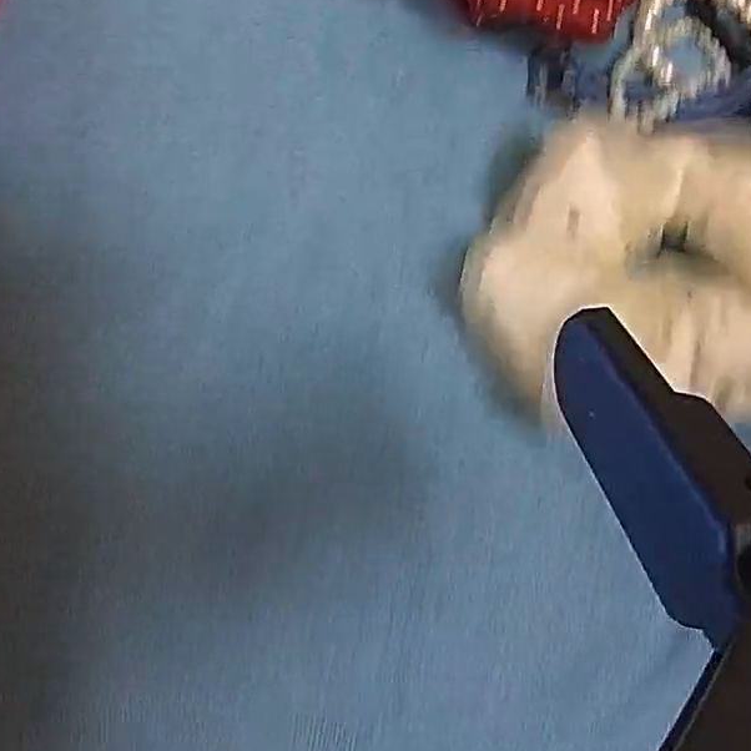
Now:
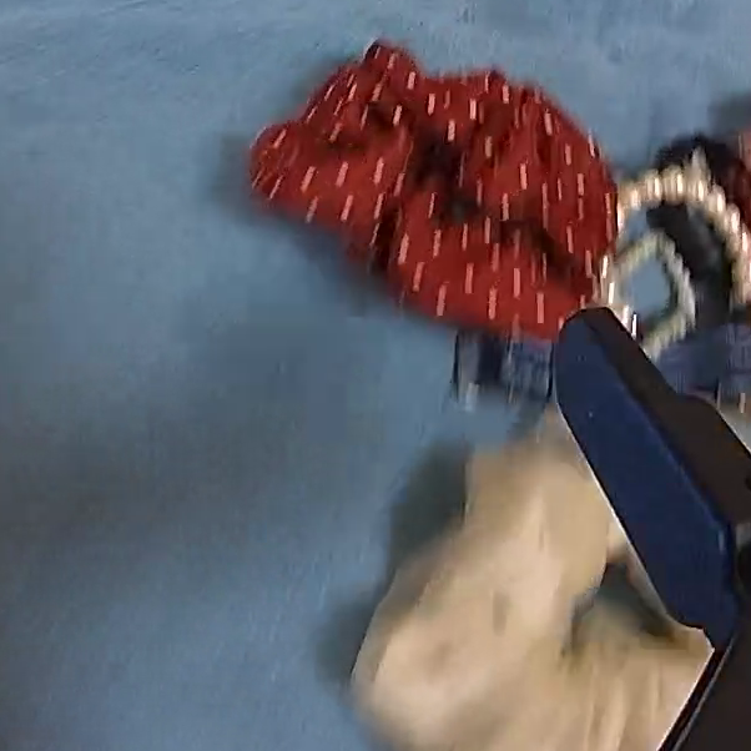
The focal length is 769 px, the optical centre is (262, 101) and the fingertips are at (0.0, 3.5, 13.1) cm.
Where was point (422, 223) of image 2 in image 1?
out of view
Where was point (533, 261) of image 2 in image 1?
out of view
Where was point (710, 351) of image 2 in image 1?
[742, 97]
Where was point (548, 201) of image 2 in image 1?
out of view
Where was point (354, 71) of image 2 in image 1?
out of view
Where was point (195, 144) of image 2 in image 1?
out of view
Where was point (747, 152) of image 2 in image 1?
out of view
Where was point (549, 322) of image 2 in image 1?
[587, 19]
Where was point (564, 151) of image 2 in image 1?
out of view
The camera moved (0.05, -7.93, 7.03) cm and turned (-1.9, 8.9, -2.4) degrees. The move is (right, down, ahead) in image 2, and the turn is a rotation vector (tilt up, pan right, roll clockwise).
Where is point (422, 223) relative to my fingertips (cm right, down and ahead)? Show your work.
Same point in image 1: out of view, so can't triangulate
Depth by eye ≈ 16.8 cm
Right of the camera = (x − centre x) × depth / focal length = (422 − 262) × 16.8 / 769 = 3.5 cm
Down from the camera = (y − centre y) × depth / focal length = (223 − 101) × 16.8 / 769 = 2.7 cm
From the fingertips = (right, down, depth) − fingertips = (3.5, 2.7, 16.8) − (0.0, 3.5, 13.1) = (3.5, -0.8, 3.7) cm
Is that point where the fingertips would close? no
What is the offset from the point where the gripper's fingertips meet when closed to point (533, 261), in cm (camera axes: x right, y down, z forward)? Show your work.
Same point in image 1: out of view, so can't triangulate
Depth by eye ≈ 16.7 cm
Right of the camera ≈ 6.3 cm
Down from the camera ≈ 3.7 cm
From the fingertips = (right, down, depth) − fingertips = (6.3, 3.7, 16.7) − (0.0, 3.5, 13.1) = (6.3, 0.2, 3.6) cm
Is that point where the fingertips would close? no
